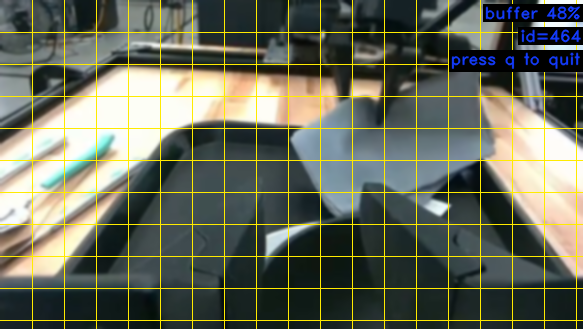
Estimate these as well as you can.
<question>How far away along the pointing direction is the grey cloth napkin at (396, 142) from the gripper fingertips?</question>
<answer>The gripper's remaining advance to be level with the grey cloth napkin at (396, 142) is 280 millimetres.</answer>
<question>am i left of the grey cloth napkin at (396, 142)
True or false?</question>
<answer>True</answer>
